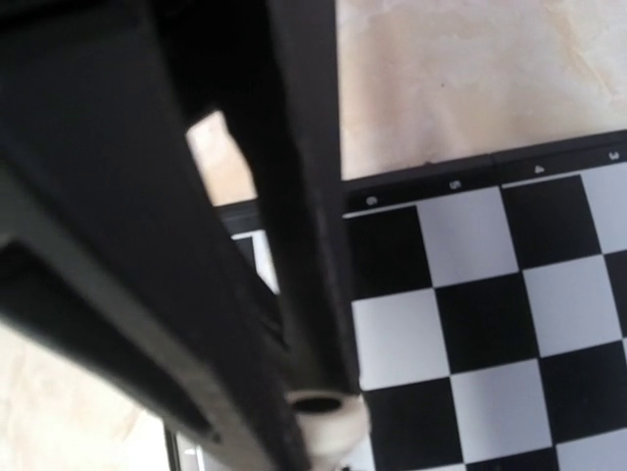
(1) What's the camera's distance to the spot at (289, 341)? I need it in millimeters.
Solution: Approx. 96 mm
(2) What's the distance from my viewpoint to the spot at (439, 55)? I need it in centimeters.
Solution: Approx. 21.2 cm
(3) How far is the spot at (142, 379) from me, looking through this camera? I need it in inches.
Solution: Approx. 3.1 in
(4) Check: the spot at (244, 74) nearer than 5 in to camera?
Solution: Yes
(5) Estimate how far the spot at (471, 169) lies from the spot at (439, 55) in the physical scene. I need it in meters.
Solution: Approx. 0.062 m
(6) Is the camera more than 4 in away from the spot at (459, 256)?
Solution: Yes
